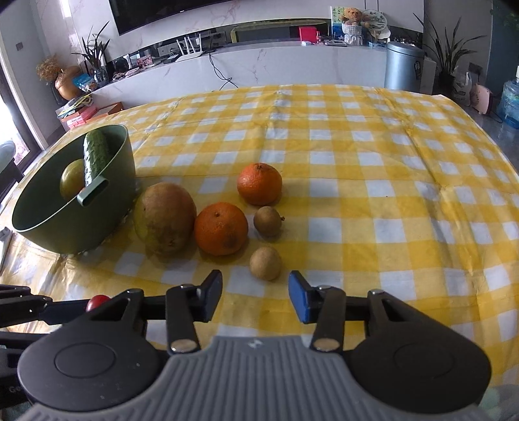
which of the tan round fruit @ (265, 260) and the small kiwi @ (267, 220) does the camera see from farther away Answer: The small kiwi
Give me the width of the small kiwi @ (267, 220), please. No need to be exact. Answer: Roughly 3 centimeters
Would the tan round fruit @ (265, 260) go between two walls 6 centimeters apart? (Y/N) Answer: Y
